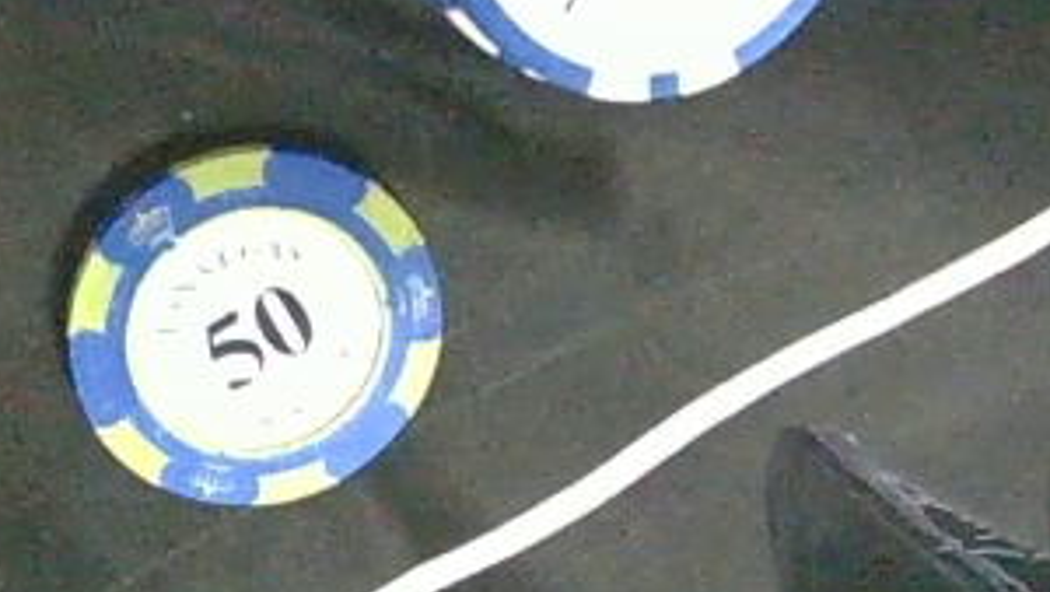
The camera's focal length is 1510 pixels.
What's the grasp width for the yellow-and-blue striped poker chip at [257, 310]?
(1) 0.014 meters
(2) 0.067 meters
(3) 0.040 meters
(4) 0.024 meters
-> (3) 0.040 meters
